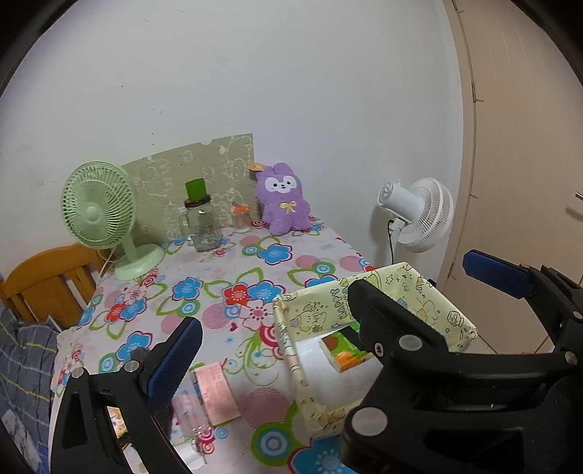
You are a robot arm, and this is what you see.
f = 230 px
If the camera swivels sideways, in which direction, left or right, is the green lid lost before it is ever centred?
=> right
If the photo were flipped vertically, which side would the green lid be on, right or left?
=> left
